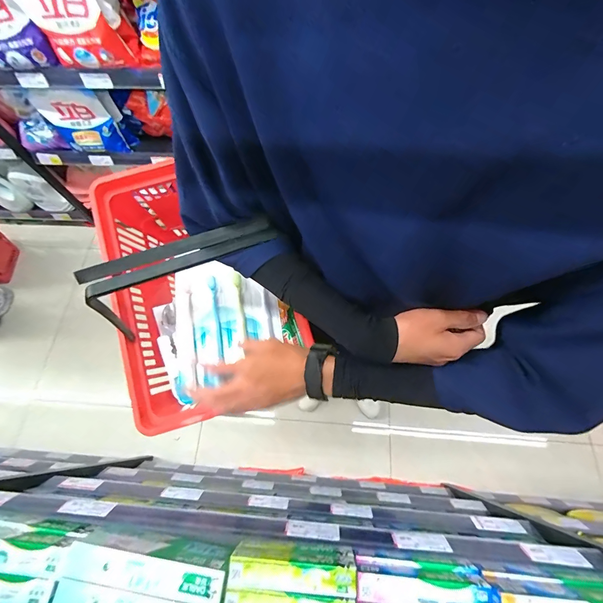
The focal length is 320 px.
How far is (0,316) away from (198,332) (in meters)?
1.638

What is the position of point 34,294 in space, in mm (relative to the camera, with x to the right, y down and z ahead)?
(-1313, -37, 1558)

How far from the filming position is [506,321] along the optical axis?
1.215ft

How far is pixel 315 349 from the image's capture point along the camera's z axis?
0.396 m

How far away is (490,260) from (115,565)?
622 mm

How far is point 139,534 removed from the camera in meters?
0.534

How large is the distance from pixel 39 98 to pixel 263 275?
4.068 ft

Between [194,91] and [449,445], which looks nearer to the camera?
[194,91]

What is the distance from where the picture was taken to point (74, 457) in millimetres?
1210

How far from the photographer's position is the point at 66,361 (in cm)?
132.9

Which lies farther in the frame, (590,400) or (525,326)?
(525,326)

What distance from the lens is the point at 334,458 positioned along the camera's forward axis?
1657mm

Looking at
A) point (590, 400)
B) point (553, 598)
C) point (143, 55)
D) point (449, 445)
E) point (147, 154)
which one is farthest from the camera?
point (449, 445)

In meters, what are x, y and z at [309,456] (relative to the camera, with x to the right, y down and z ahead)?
(0.042, 0.819, 1.675)

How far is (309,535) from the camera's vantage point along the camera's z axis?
545 mm

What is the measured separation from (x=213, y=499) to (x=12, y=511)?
0.376m

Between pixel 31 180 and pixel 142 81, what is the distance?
0.849m

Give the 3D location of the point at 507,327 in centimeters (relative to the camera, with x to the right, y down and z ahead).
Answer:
(23.5, 3.0, 36.2)

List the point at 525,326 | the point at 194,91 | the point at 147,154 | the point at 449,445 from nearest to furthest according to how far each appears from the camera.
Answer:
the point at 194,91
the point at 525,326
the point at 147,154
the point at 449,445

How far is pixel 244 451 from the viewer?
1629 mm

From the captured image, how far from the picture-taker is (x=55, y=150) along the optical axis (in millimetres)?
1262

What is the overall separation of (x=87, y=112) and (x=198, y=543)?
4.406ft
